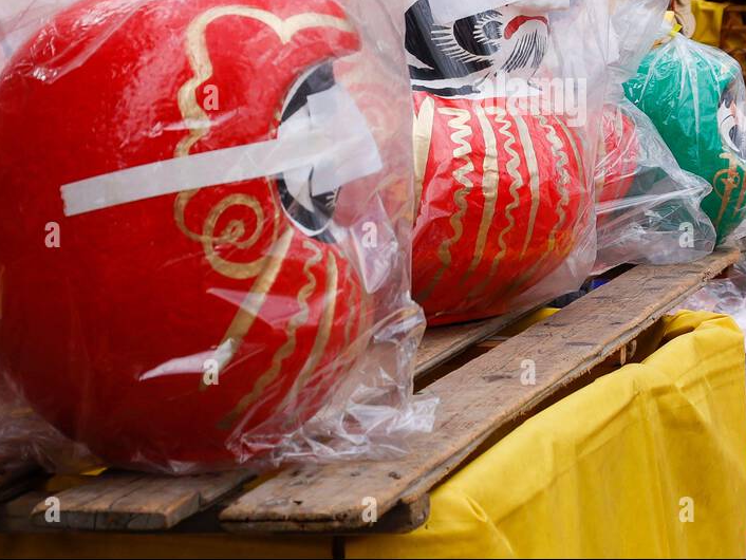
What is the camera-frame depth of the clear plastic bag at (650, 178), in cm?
310.2
